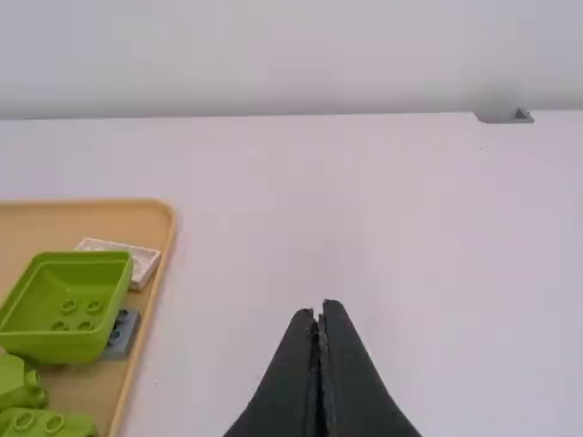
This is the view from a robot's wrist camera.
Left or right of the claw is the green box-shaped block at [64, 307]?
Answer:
left
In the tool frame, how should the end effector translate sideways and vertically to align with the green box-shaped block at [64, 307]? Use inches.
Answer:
left: 6.1, then down: 5.3
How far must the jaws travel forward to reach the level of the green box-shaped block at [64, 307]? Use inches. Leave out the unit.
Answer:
5.7
